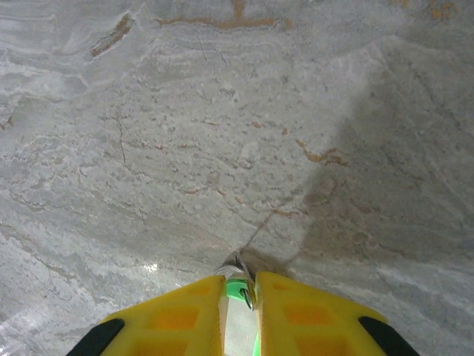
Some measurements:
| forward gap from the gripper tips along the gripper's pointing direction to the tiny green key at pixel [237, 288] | 0.8 centimetres |
